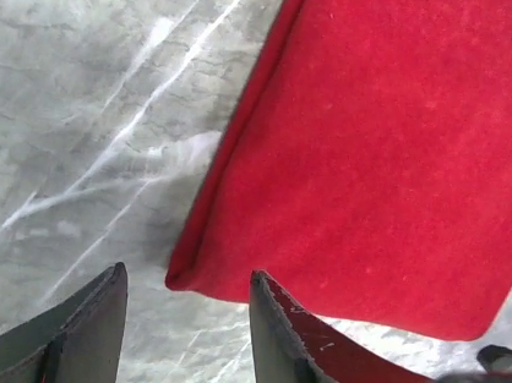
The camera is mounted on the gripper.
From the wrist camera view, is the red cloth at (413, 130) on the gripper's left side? No
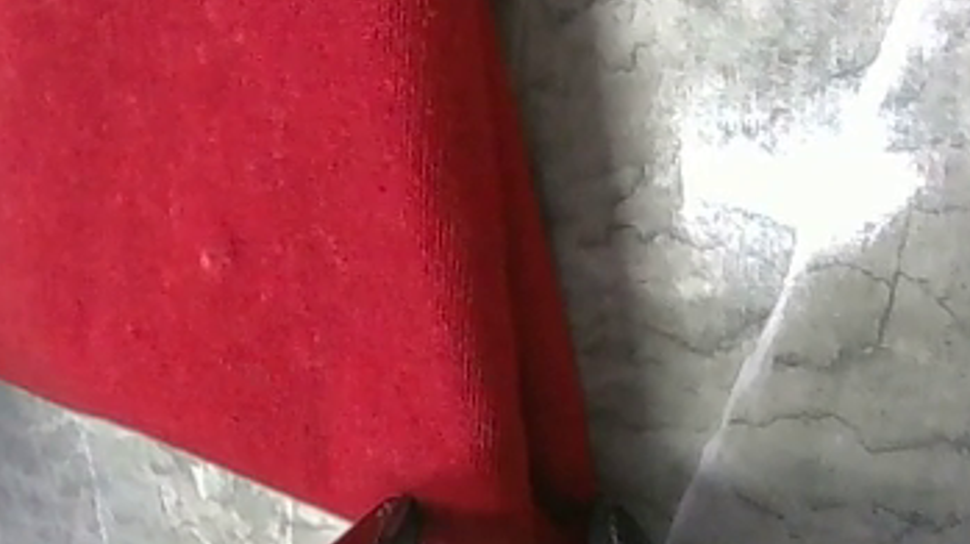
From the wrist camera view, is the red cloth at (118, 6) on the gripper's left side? Yes
